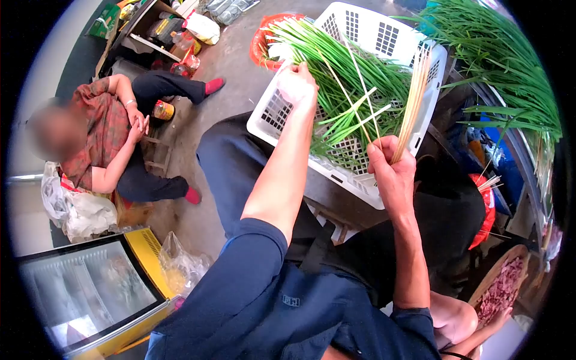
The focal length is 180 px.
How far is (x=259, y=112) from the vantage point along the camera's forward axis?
0.39 meters

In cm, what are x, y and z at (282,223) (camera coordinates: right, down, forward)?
(-0.6, 5.6, 26.5)

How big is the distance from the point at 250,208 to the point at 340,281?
0.649ft

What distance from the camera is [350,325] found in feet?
0.63

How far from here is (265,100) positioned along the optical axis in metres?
0.39

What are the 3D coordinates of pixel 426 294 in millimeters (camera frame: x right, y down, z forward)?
(270, 213, 229)

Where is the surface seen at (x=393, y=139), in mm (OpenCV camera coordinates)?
(157, -66, 232)

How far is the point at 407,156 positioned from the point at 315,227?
0.27 meters

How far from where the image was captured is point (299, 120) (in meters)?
0.31

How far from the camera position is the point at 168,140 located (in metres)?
0.98

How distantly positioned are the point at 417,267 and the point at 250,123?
0.44 metres

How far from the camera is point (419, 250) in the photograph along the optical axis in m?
0.23

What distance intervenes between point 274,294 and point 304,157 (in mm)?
225

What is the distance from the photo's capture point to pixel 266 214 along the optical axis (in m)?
0.26

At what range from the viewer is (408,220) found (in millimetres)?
226

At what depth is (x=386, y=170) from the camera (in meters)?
0.23

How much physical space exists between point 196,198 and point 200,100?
0.57 metres

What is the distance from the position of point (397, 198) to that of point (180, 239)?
127.7 centimetres
